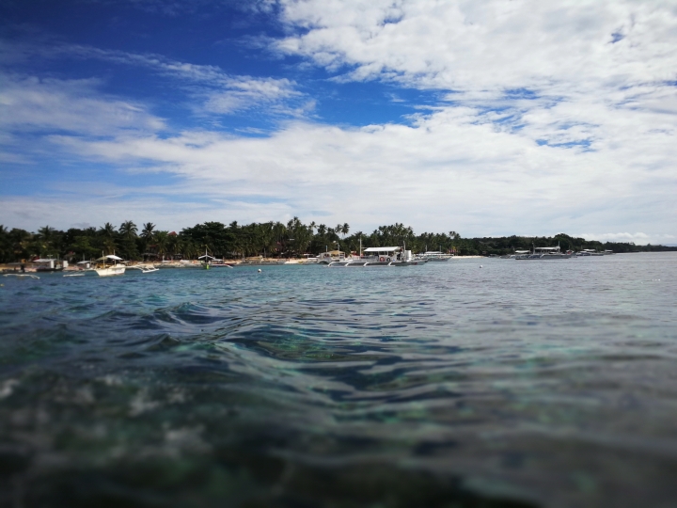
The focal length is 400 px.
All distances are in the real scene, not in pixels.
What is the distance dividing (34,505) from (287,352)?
5.25m

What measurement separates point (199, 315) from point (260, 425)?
10397 millimetres

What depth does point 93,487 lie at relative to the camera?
9.34ft

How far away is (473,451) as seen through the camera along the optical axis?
10.6 feet

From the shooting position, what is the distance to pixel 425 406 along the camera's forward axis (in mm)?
4367

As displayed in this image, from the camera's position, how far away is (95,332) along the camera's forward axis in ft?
31.2

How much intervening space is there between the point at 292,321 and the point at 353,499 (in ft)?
31.3

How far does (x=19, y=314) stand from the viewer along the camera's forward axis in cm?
1280

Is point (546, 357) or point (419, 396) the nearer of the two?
point (419, 396)

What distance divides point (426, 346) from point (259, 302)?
12242mm

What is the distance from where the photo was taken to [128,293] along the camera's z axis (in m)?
23.3

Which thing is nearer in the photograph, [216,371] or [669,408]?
[669,408]

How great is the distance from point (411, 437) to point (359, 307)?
11956 millimetres

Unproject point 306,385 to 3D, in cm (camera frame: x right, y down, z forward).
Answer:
(-44, 178, 546)

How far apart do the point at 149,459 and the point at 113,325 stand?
884cm

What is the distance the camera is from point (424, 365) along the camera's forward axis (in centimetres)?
623

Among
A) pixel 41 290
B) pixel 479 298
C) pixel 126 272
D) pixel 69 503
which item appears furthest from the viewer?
pixel 126 272

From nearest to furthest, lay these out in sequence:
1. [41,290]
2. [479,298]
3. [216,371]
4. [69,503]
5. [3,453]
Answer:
[69,503]
[3,453]
[216,371]
[479,298]
[41,290]

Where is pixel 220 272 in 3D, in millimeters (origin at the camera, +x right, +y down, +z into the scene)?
(-20456, 3178, 69938)

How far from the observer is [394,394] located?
4.87 metres

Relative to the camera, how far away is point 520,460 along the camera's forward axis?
10.0 feet

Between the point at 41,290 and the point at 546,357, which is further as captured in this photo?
the point at 41,290

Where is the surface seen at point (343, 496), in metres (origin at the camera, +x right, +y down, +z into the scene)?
(0.03, 1.62, 2.70)
